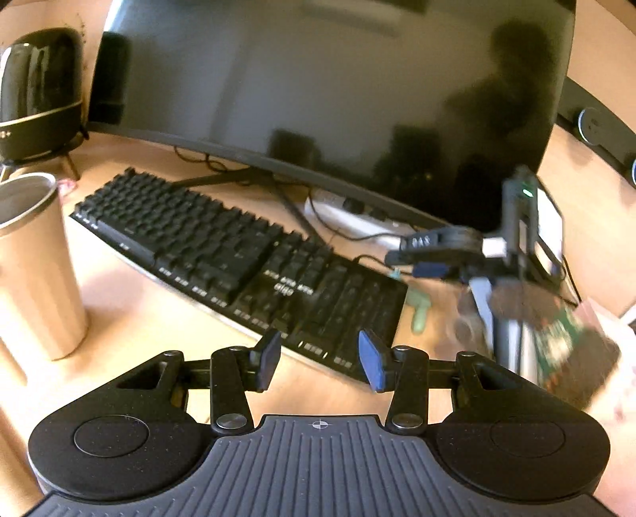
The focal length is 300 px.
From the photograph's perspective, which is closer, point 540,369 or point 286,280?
point 540,369

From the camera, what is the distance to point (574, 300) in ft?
1.375

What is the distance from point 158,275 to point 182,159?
10.74 inches

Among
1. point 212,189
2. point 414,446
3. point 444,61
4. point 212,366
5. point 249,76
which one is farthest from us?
point 212,189

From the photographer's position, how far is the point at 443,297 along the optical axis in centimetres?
38.2

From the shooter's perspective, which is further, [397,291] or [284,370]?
[397,291]

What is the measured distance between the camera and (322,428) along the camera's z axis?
60 millimetres

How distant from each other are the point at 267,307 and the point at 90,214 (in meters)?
0.253

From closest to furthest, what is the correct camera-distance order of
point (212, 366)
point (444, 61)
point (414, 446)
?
point (414, 446)
point (212, 366)
point (444, 61)

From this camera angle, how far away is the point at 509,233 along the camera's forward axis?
197mm

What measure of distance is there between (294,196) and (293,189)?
0.65 inches

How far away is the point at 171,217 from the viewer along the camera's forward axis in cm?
30.0

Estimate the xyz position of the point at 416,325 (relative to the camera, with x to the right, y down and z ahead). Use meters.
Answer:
(0.107, 0.065, 0.319)

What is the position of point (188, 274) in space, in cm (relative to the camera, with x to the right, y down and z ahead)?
(-12.2, 0.7, 25.7)

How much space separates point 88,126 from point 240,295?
0.432 metres

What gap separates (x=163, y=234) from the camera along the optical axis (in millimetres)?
281

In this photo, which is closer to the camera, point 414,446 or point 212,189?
point 414,446

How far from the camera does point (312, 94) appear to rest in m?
0.285

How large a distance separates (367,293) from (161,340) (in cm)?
19.6

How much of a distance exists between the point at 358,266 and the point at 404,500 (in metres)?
0.275

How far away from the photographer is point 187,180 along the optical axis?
397mm

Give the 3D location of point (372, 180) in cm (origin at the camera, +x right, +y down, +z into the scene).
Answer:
(5.7, -9.6, 31.9)

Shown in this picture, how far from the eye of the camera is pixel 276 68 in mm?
276
